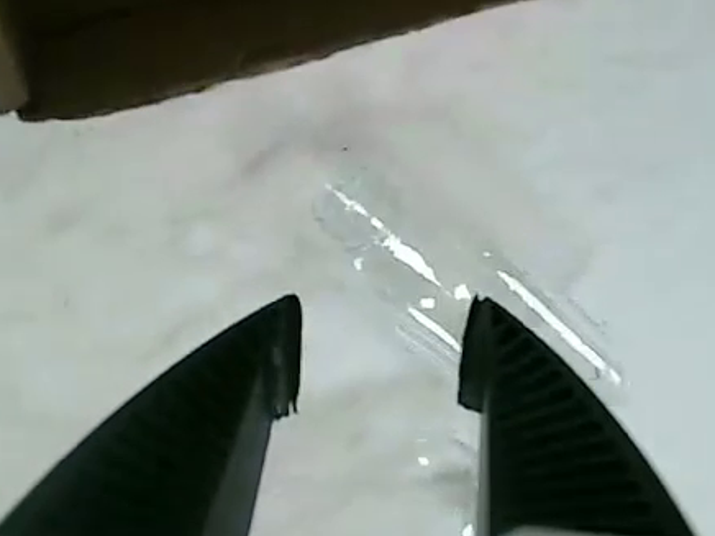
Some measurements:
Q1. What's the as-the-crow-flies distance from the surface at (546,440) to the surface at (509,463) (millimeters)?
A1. I'd say 7 mm.

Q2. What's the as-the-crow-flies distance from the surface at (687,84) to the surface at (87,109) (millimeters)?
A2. I'd say 196 mm.

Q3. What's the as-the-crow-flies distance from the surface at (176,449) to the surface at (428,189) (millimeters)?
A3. I'd say 131 mm.

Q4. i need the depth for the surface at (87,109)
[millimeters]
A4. I'd estimate 114 mm.

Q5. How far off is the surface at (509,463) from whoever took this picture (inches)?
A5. Roughly 3.8 in from the viewpoint.

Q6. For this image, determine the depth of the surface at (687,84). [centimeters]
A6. 23.8 cm from the camera.

